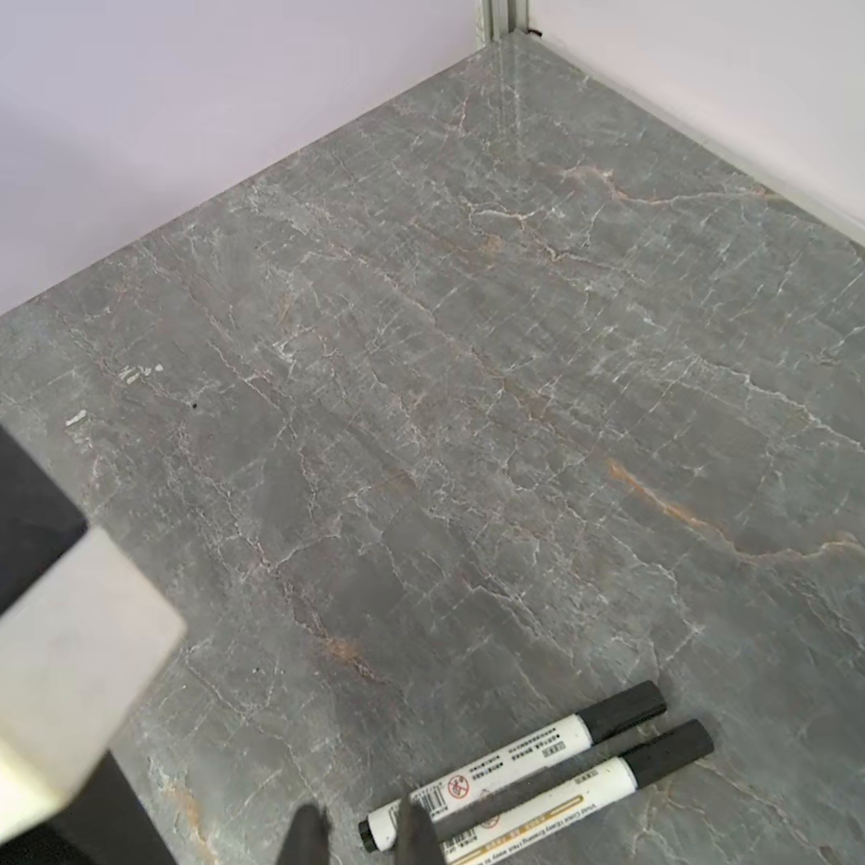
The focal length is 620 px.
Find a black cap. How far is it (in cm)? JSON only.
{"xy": [628, 708], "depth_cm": 25.8}
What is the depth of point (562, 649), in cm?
28.8
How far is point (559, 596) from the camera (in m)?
0.301
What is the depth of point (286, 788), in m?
0.289
